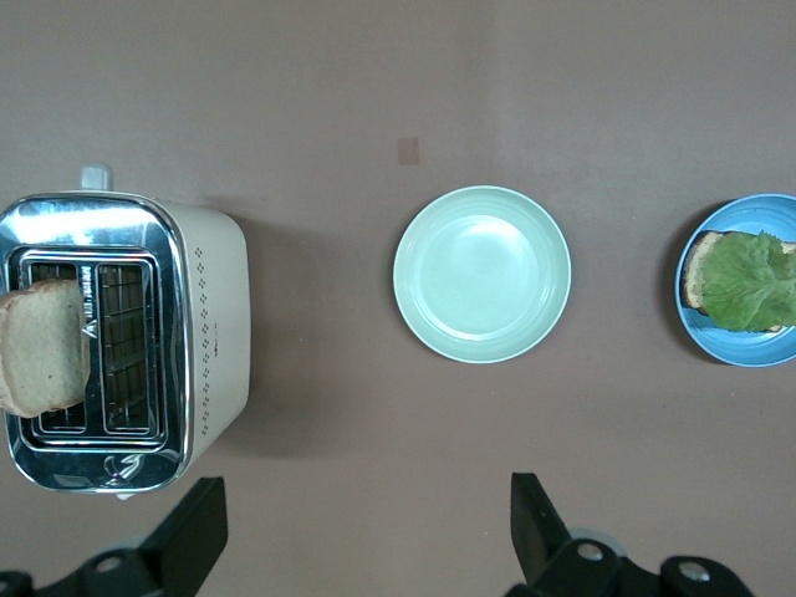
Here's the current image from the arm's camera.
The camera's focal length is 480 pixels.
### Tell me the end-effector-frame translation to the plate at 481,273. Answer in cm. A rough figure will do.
right: 10, then up: 6, then forward: 40

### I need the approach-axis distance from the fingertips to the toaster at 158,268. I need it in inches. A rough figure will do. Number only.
9

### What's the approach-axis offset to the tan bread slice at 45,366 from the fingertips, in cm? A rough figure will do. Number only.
21

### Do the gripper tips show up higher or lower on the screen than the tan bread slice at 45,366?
lower

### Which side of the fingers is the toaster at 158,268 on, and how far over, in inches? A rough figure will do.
left: 7

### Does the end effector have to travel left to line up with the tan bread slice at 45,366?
yes

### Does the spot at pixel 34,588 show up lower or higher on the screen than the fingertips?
lower

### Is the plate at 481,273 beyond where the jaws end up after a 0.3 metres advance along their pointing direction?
yes

